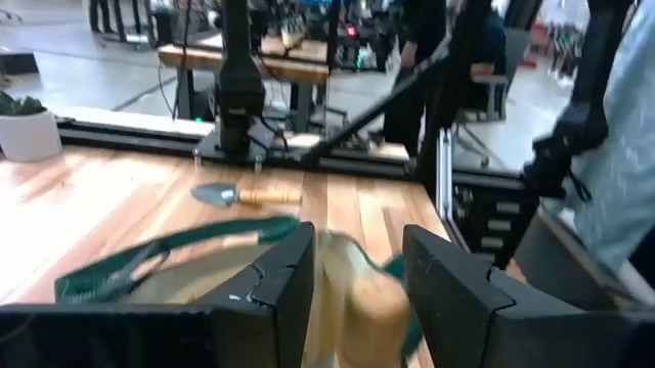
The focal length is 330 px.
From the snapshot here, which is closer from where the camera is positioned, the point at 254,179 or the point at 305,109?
the point at 254,179

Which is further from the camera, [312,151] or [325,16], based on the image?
[325,16]

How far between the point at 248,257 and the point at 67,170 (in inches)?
19.14

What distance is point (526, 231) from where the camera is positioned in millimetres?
671

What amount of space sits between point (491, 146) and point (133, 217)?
3.289 meters

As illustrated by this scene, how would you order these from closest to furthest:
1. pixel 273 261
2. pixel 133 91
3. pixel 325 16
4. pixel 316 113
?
pixel 273 261 < pixel 325 16 < pixel 316 113 < pixel 133 91

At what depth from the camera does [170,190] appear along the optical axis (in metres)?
0.508

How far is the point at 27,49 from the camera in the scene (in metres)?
3.836

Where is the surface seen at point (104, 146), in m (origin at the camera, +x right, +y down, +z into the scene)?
(-0.407, -0.073, 0.595)

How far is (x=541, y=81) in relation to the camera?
5.364m

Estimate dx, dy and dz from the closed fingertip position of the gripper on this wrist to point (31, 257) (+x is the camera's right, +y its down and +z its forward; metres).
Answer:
(-0.339, 0.059, 0.251)

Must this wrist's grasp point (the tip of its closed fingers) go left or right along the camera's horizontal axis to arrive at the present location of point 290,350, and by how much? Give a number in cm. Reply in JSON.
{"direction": "left", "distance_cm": 1.9}

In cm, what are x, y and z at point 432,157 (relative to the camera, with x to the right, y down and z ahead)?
(18.6, -5.2, 60.0)

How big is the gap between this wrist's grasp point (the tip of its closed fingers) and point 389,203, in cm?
46.0

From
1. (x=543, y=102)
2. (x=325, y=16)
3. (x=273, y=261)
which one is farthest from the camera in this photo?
(x=543, y=102)

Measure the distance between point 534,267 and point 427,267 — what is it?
2147 millimetres

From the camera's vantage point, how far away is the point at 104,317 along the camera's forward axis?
3.5 centimetres

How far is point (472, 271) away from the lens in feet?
0.236

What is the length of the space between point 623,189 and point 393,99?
1853 mm

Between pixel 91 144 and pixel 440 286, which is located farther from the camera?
pixel 91 144

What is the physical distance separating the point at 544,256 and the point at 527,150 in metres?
1.545

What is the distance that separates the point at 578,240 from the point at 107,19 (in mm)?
6333

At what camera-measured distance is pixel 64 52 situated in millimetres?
4174

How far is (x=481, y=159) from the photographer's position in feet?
9.810

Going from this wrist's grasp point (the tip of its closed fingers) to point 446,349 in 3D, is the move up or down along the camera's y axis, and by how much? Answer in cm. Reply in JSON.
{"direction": "down", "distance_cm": 1.8}

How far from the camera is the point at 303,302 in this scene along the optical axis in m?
0.083

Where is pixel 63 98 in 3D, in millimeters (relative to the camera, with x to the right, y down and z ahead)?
(-2404, -798, 2964)
